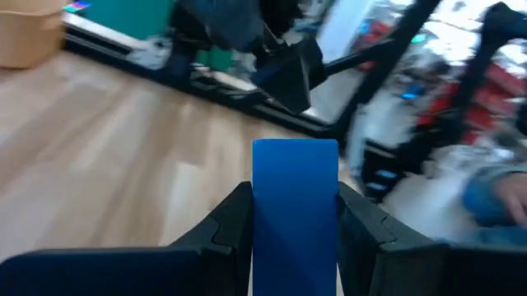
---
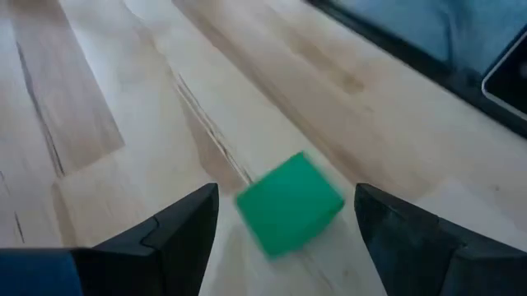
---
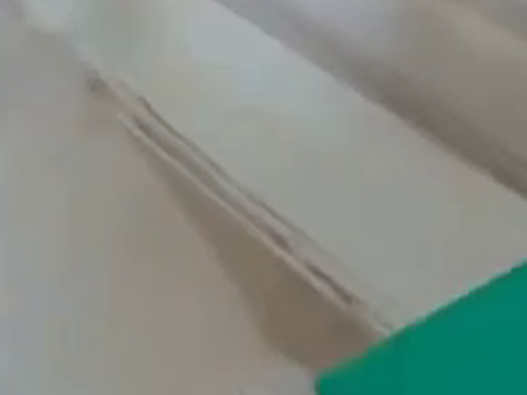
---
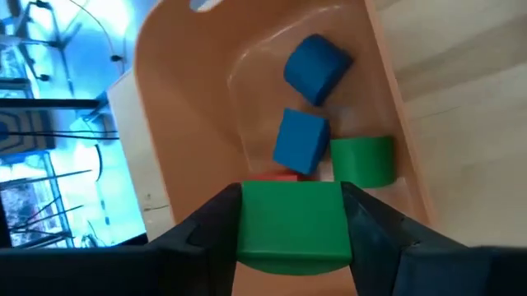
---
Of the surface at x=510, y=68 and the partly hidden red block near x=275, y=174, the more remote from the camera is the partly hidden red block near x=275, y=174.
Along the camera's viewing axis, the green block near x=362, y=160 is 156 millimetres out.
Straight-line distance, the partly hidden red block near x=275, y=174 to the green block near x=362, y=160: 73 millimetres.
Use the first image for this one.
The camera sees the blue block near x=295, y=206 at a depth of 90 millimetres.
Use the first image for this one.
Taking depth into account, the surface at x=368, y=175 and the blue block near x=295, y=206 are 638 millimetres apart.
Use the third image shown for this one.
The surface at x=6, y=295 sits 150 millimetres from the camera.
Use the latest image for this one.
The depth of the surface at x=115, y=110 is 346 millimetres.
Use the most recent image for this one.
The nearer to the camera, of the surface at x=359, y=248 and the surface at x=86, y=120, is the surface at x=359, y=248.
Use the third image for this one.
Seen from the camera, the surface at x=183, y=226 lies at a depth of 160 millimetres.
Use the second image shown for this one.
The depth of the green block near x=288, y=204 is 108 millimetres.
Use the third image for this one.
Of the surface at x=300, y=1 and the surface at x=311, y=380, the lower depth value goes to the surface at x=311, y=380.
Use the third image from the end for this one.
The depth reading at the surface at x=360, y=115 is 158 millimetres.
